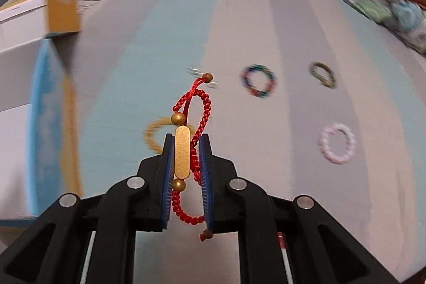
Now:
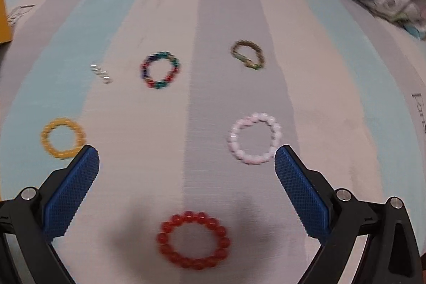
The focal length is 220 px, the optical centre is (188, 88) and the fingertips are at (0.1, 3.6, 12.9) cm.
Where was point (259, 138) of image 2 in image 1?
[339, 143]
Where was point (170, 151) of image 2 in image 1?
[279, 151]
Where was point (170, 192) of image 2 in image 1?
[283, 186]
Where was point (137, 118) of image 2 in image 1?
[247, 121]
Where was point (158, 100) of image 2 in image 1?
[263, 108]
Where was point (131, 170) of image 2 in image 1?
[249, 167]
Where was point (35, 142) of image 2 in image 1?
[138, 141]
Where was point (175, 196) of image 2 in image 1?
[287, 190]
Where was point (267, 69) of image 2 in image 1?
[338, 88]
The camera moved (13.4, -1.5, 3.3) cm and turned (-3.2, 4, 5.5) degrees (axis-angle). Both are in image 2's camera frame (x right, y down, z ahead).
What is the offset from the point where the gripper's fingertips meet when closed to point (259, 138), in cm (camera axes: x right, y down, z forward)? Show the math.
Same point in image 1: (339, 143)
Lens distortion: too large to triangulate
Depth: about 26.3 cm
Right of the camera: about 9.0 cm
Down from the camera: about 6.4 cm
Offset = (right, down, depth) - fingertips = (9.0, 6.4, 26.3) - (0.1, 3.6, 12.9) = (8.9, 2.8, 13.4) cm
Between the fingers? no
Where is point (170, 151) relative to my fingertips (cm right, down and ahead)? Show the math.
Same point in image 1: (279, 151)
Lens distortion: too large to triangulate
Depth: about 25.4 cm
Right of the camera: about -2.2 cm
Down from the camera: about 7.5 cm
Offset = (right, down, depth) - fingertips = (-2.2, 7.5, 25.4) - (0.1, 3.6, 12.9) = (-2.3, 3.9, 12.5) cm
Between the fingers? no
